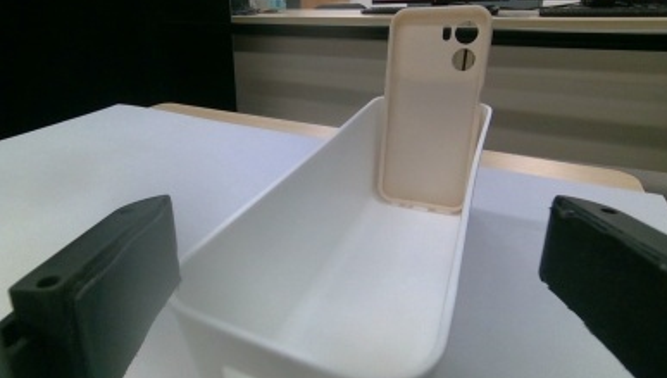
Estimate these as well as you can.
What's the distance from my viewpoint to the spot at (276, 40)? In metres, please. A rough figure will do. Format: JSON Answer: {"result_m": 1.7}
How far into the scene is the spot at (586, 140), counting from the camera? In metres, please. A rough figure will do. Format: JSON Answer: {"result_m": 1.4}
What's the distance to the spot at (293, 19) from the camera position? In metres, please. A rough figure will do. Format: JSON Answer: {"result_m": 1.4}
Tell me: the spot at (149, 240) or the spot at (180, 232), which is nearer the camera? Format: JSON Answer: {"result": "spot at (149, 240)"}
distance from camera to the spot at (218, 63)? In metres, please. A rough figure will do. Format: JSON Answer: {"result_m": 1.4}
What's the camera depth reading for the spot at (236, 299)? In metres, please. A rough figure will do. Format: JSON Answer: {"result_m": 0.2}
